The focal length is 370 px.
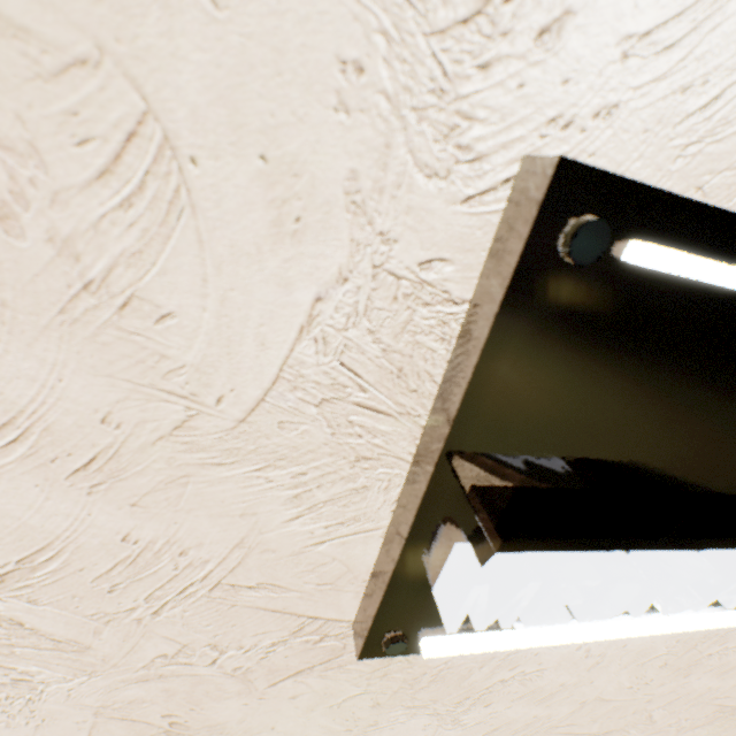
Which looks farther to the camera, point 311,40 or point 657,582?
point 657,582

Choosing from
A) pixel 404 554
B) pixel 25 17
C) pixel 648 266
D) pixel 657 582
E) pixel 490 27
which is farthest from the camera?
pixel 657 582

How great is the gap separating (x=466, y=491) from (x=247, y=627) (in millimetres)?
440

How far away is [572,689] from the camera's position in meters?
1.02

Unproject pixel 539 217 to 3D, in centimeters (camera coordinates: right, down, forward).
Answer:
(14, -13, 31)

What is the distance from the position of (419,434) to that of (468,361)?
13cm

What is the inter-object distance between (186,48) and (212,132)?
5cm

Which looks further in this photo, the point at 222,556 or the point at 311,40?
the point at 222,556

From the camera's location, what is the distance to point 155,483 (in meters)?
0.43

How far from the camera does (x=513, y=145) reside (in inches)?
12.9

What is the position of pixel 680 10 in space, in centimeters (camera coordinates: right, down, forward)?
(26, -29, 30)

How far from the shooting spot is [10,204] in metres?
0.28

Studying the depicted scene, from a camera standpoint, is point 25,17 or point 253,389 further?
point 253,389

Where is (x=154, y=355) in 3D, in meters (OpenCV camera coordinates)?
(-0.21, -0.01, 0.36)

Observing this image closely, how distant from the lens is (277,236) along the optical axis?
1.07ft

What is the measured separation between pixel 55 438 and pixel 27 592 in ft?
0.87

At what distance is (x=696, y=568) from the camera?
570 mm

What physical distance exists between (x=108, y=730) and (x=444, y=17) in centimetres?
114

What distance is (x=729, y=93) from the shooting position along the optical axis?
340 mm

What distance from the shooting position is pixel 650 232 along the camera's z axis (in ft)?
1.10

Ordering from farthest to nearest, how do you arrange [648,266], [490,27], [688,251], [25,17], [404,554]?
1. [404,554]
2. [688,251]
3. [648,266]
4. [490,27]
5. [25,17]

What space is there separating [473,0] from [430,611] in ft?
2.37

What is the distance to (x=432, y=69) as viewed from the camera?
0.95ft
